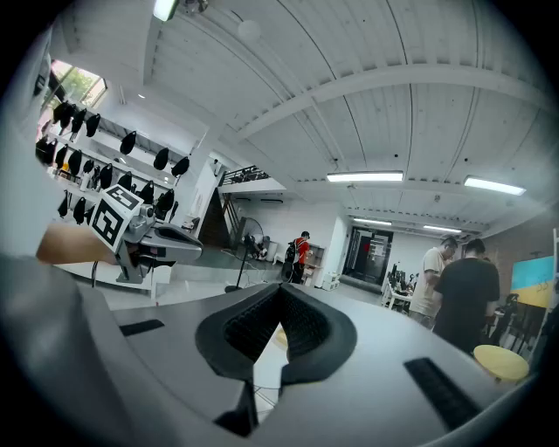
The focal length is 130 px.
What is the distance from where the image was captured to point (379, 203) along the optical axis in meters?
3.423

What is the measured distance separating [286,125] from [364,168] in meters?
1.706

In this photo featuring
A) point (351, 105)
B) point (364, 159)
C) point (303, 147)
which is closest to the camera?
point (351, 105)

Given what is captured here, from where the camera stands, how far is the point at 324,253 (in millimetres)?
4021

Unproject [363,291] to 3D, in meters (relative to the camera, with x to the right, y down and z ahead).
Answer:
(3.388, 2.910, 4.549)

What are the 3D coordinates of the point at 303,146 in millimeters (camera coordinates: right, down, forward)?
(424, -1414, 2312)

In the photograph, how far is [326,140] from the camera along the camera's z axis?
1.959m

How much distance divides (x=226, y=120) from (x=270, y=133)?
897 mm

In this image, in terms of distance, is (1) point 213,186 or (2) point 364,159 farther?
(1) point 213,186

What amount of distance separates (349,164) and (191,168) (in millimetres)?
2899

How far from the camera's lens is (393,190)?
8.364 ft

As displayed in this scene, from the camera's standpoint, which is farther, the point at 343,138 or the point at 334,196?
the point at 334,196

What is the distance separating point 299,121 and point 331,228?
3293 mm

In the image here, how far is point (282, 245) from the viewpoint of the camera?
5004 mm

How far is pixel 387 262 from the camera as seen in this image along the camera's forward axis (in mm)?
4808

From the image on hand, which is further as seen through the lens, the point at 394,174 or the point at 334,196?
the point at 334,196

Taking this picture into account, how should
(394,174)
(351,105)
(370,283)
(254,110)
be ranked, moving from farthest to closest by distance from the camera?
(370,283) > (254,110) > (394,174) > (351,105)

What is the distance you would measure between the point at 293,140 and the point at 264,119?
703 millimetres

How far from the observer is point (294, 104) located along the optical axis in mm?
1353

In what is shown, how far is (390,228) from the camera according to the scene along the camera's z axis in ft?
15.516

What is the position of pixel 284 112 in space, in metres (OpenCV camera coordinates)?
(0.041, -1.455, 1.489)

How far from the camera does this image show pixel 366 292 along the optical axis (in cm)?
450.2

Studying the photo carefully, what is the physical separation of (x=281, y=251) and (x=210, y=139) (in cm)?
416.2
